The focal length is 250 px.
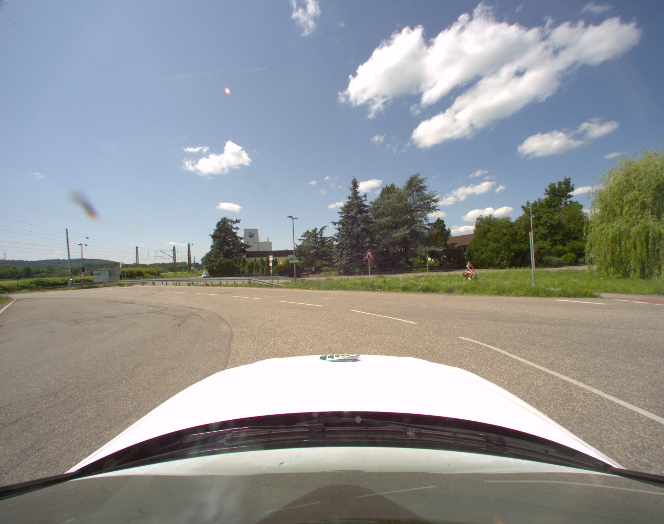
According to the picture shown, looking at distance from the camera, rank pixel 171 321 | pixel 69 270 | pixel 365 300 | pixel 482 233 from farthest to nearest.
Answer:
pixel 482 233 → pixel 69 270 → pixel 365 300 → pixel 171 321

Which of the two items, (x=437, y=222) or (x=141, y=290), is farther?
(x=437, y=222)

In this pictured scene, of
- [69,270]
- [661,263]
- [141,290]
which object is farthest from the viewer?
[69,270]

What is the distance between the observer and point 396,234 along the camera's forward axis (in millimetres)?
39285

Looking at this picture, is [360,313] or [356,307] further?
[356,307]

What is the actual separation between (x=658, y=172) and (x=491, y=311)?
20029 millimetres

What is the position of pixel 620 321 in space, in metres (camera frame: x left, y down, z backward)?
(-7.12, 1.51, -6.22)

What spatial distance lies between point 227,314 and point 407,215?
117 feet

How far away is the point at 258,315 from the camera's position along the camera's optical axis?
8.16 m

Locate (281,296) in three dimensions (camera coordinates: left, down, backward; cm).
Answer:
(320, 208, -1451)

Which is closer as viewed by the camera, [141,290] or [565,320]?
[565,320]

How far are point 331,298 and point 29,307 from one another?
52.5 feet

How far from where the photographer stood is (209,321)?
7.47 metres

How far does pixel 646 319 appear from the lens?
638 centimetres

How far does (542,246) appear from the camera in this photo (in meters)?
40.3

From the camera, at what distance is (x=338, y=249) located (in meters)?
37.5

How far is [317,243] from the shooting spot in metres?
59.5

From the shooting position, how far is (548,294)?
450 inches

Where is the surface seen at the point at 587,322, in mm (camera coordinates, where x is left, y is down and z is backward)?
(-6261, 1533, -6209)

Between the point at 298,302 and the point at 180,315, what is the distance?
459 cm

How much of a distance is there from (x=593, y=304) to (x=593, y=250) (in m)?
16.1

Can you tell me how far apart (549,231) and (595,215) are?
28125 millimetres

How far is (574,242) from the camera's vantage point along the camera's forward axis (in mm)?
41575
